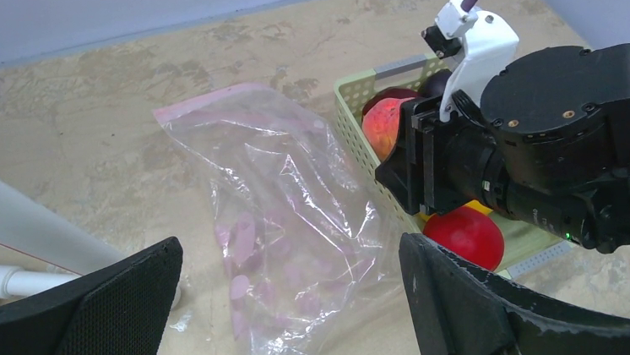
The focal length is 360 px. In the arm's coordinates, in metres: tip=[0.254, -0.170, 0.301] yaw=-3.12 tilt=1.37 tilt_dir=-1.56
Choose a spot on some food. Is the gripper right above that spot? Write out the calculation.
Food: pixel (463, 231)
Spot straight below the gripper: (292, 333)
Offset right in the image ≈ 0.167 m
Offset up in the image ≈ 0.083 m
Image right, in the arm's axes = (cos(yaw), sin(yaw)) = (cos(-3.12), sin(-3.12)) = (-1.000, -0.022)
Image up, in the arm's axes = (-sin(yaw), cos(yaw)) = (0.022, -1.000)
Move = offset right × image right + offset up × image up = 0.167 × (-1.000, -0.022) + 0.083 × (0.022, -1.000) = (-0.165, -0.087) m
Goal = tip + move = (0.254, -0.170) + (-0.165, -0.087) = (0.089, -0.257) m
Length of the move = √((-0.165)² + (-0.087)²) = 0.187 m
Lined up (within 0.02 m)? 0.187 ≥ 0.02, so no
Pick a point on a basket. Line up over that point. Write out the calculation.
Basket: pixel (527, 240)
Spot straight below the gripper: (292, 333)
Offset right in the image ≈ 0.283 m
Offset up in the image ≈ 0.104 m
Image right, in the arm's axes = (cos(yaw), sin(yaw)) = (cos(-3.12), sin(-3.12)) = (-1.000, -0.022)
Image up, in the arm's axes = (-sin(yaw), cos(yaw)) = (0.022, -1.000)
Move = offset right × image right + offset up × image up = 0.283 × (-1.000, -0.022) + 0.104 × (0.022, -1.000) = (-0.281, -0.110) m
Goal = tip + move = (0.254, -0.170) + (-0.281, -0.110) = (-0.027, -0.280) m
Length of the move = √((-0.281)² + (-0.110)²) = 0.302 m
Already lined up (within 0.02 m)? 0.302 ≥ 0.02, so no
